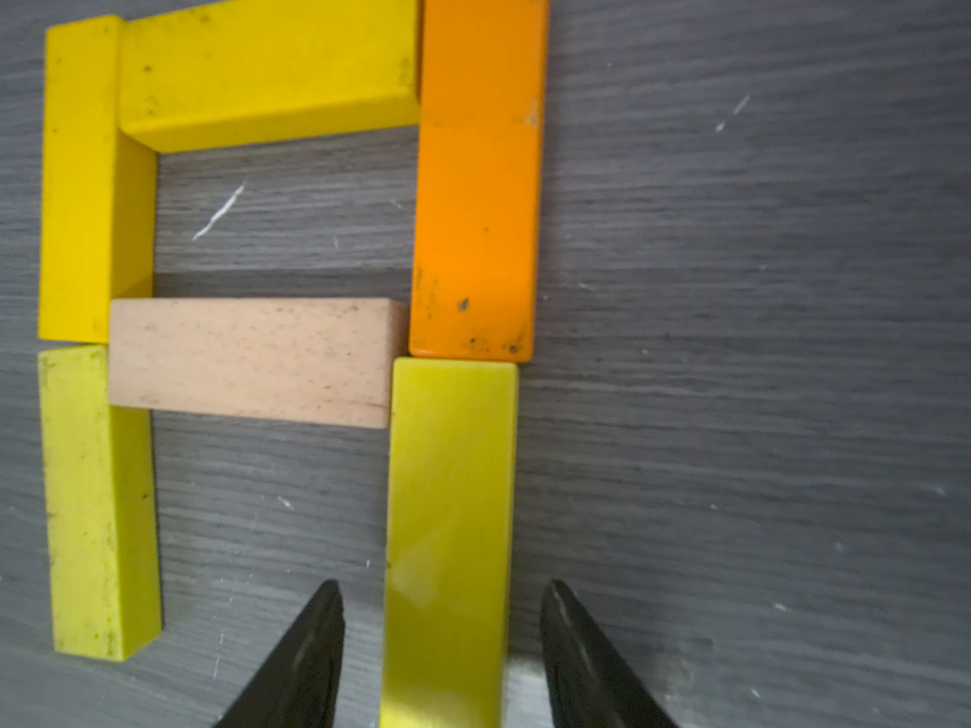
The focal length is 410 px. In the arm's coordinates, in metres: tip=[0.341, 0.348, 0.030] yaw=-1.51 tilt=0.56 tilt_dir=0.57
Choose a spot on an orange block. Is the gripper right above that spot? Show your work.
Orange block: at (477, 182)
Where the gripper would land: (454, 599)
Error right in the picture ≈ 0.005 m
Error up in the picture ≈ 0.088 m
Picture right, in the arm's axes = (cos(yaw), sin(yaw)) = (cos(-1.51), sin(-1.51)) = (0.061, -0.998)
Picture up, in the arm's axes = (-sin(yaw), cos(yaw)) = (0.998, 0.061)
Move = error right × picture right + error up × picture up = 0.005 × (0.061, -0.998) + 0.088 × (0.998, 0.061) = (0.088, 0.000) m
Goal = tip + move = (0.341, 0.348) + (0.088, 0.000) = (0.429, 0.348) m
Distance to move = √(0.088² + 0.000²) = 0.088 m
Lined up (within 0.02 m)? 0.088 ≥ 0.02, so no
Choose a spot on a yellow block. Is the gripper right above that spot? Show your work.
Yellow block: at (449, 479)
Where the gripper would land: (454, 599)
Error right in the picture ≈ 0.001 m
Error up in the picture ≈ 0.028 m
Picture right, in the arm's axes = (cos(yaw), sin(yaw)) = (cos(-1.51), sin(-1.51)) = (0.061, -0.998)
Picture up, in the arm's axes = (-sin(yaw), cos(yaw)) = (0.998, 0.061)
Move = error right × picture right + error up × picture up = 0.001 × (0.061, -0.998) + 0.028 × (0.998, 0.061) = (0.028, 0.001) m
Goal = tip + move = (0.341, 0.348) + (0.028, 0.001) = (0.369, 0.349) m
Distance to move = √(0.028² + 0.001²) = 0.028 m
Lined up (within 0.02 m)? 0.028 ≥ 0.02, so no
